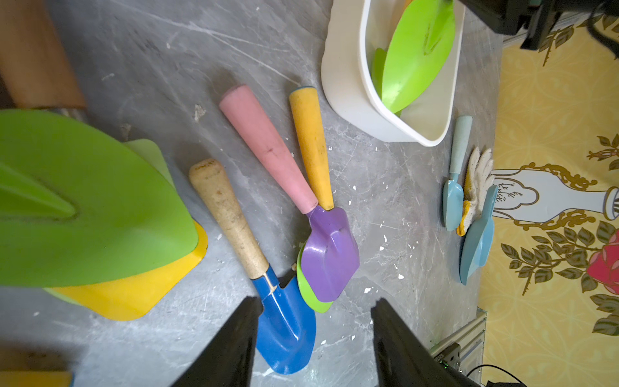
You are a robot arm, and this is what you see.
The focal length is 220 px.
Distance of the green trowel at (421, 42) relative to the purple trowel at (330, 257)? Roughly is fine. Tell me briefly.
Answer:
Around 8 in, point to point.
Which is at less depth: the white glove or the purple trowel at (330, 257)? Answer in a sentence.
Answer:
Pretty sure it's the purple trowel.
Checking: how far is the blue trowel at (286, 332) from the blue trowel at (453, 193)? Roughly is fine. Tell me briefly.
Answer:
Just about 15 in.
